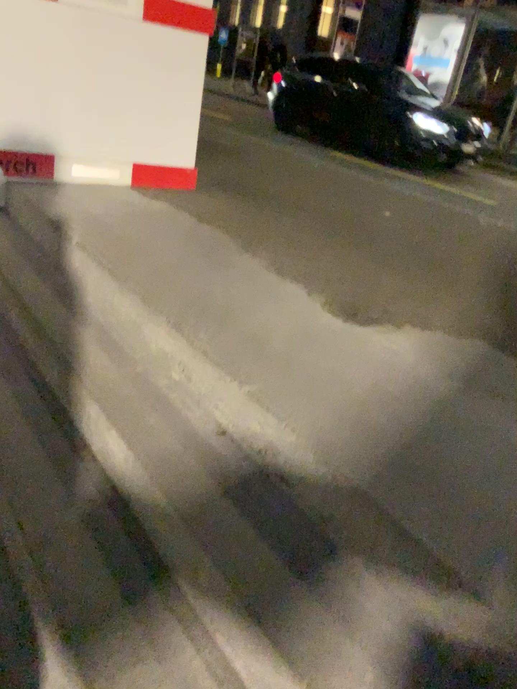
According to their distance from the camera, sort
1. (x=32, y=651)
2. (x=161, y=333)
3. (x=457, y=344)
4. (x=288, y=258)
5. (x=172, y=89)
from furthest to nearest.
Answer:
(x=172, y=89), (x=288, y=258), (x=457, y=344), (x=161, y=333), (x=32, y=651)

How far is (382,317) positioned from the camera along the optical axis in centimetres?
217

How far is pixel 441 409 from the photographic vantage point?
1.61 metres

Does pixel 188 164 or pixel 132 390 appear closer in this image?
pixel 132 390

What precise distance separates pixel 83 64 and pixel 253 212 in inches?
50.4

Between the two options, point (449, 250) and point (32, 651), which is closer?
point (32, 651)

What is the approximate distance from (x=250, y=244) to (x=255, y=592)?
6.13 feet

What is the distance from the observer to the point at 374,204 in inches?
172

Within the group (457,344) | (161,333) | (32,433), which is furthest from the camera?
(457,344)

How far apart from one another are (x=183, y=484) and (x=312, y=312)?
901 mm

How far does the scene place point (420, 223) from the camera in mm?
4195

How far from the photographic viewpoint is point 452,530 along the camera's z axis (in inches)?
45.0

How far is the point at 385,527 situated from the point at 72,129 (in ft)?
9.94

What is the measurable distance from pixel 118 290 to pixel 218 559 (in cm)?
123

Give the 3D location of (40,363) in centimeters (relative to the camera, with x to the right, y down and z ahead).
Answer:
(-77, 9, 203)

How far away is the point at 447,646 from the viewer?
41.5 inches

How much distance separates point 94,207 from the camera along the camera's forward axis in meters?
2.82

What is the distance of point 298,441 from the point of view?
1429 millimetres

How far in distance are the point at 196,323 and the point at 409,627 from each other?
113 cm

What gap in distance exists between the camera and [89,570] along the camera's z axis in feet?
4.28

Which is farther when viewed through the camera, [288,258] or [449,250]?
[449,250]

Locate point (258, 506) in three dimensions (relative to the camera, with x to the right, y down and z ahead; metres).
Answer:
(0.00, 0.41, 1.38)

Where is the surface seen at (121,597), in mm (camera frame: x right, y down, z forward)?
(-311, 593, 1295)
